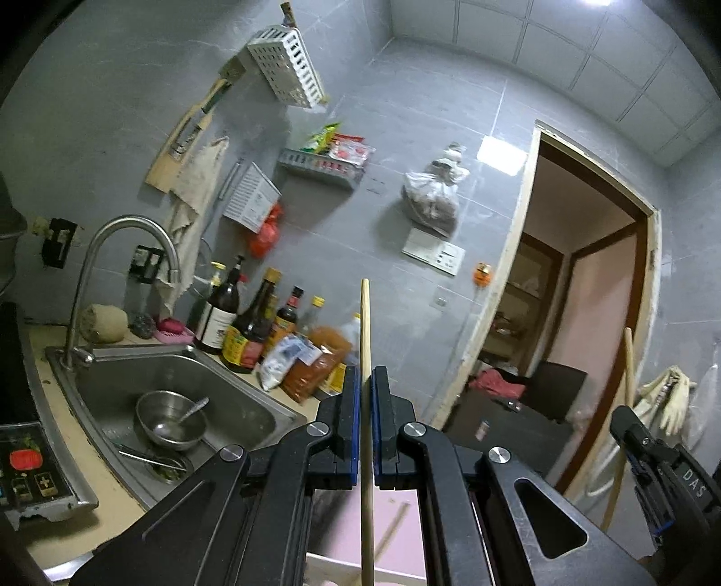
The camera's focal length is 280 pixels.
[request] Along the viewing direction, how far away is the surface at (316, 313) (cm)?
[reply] 81.4 cm.
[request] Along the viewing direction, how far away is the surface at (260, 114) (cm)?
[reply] 58.2 cm.
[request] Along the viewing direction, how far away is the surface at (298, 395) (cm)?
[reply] 63.3 cm.
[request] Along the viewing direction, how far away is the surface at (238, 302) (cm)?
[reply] 67.1 cm.
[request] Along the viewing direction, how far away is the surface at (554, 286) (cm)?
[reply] 184.0 cm.
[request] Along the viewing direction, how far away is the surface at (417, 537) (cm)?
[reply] 28.8 cm.
